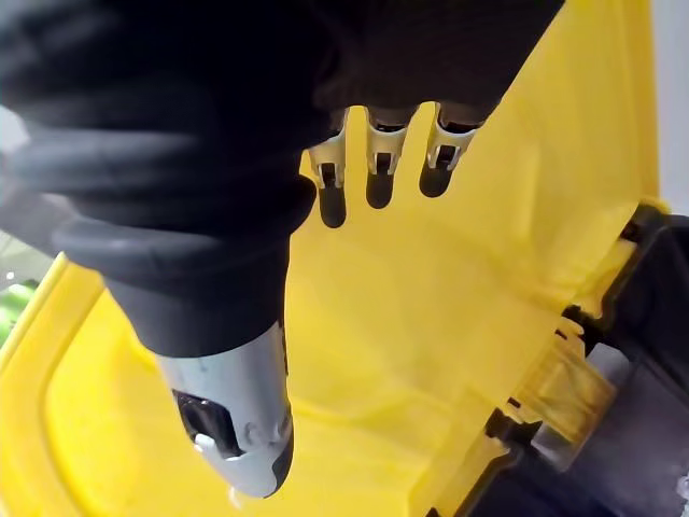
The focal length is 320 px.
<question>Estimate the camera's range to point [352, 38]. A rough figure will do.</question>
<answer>5 centimeters</answer>
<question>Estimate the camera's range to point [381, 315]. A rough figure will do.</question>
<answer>21 centimeters</answer>
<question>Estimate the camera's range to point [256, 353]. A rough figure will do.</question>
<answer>6 centimeters</answer>
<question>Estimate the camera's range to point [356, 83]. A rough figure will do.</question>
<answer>6 centimeters</answer>
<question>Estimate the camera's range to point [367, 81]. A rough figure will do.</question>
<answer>6 centimeters</answer>
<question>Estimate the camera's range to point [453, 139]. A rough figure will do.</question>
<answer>12 centimeters</answer>
